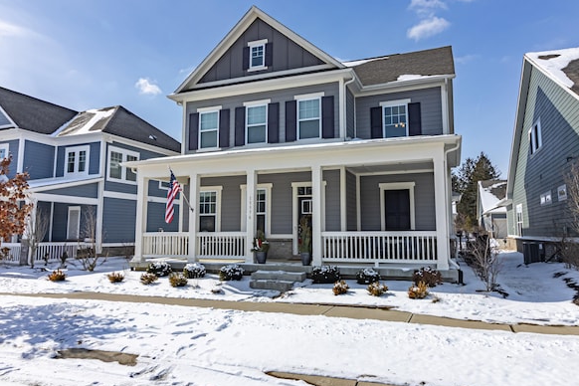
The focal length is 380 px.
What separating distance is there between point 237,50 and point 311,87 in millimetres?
3626

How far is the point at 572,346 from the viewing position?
4.93 meters

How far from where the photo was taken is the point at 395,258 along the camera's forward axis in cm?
1111

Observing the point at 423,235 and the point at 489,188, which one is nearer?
the point at 423,235

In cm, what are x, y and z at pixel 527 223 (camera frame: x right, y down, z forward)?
(1120, 143, 1751)

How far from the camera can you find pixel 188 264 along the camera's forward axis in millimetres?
11614

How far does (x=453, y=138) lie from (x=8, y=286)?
1297cm

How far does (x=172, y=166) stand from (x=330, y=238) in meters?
5.82

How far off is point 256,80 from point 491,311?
11.0m

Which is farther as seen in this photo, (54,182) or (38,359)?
(54,182)

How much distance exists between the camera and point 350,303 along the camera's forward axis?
798 centimetres

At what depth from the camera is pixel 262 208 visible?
14289 mm

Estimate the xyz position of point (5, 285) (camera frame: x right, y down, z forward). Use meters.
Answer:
(-8.31, 2.70, 11.35)

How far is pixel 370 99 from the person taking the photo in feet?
46.2

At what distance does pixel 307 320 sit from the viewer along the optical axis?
6563 millimetres

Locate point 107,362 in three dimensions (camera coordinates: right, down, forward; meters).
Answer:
(-2.32, 2.17, 4.91)

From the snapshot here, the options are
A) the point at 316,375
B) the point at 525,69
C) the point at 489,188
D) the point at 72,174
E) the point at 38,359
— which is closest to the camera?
the point at 316,375

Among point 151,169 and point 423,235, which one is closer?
point 423,235

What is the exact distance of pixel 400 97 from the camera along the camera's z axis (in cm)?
1362

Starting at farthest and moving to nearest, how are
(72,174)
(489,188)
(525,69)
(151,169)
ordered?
(489,188) → (72,174) → (525,69) → (151,169)

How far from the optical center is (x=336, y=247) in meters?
11.0

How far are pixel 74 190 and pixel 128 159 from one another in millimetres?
3415

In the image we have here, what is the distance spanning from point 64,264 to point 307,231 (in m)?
9.94
